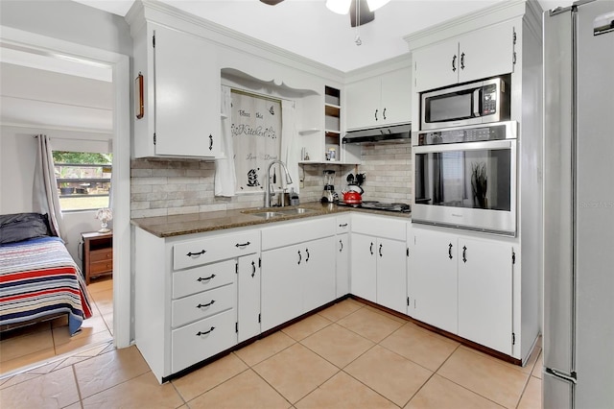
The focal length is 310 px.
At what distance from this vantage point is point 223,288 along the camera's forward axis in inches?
84.7

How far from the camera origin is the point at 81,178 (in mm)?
5270

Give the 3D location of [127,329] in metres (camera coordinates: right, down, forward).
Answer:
(-1.37, 0.95, 2.37)

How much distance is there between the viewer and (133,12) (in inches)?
84.0

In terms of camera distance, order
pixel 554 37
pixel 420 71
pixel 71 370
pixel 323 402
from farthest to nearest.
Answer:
pixel 420 71
pixel 71 370
pixel 323 402
pixel 554 37

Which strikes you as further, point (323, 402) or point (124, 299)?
point (124, 299)

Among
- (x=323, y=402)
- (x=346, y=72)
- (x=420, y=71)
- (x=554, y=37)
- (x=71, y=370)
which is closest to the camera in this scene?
(x=554, y=37)

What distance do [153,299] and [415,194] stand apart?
6.93 feet

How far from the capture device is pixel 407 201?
3311mm

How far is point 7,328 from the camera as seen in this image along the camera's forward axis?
2521mm

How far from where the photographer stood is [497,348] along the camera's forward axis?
85.7 inches

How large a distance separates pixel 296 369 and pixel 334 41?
2.63 m

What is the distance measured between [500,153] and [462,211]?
18.5 inches

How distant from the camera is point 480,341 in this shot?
2.26 m

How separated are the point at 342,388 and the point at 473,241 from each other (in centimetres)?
136

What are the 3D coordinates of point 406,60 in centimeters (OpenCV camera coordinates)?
(95, -138, 298)

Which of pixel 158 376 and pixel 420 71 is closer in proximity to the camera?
pixel 158 376

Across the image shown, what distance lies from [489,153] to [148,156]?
7.80ft

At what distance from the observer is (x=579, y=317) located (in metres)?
0.85

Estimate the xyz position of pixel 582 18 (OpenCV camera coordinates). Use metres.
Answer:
(0.74, -0.50, 0.83)

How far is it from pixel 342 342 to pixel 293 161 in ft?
6.23

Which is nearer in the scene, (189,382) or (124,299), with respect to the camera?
(189,382)

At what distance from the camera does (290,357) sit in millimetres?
2219
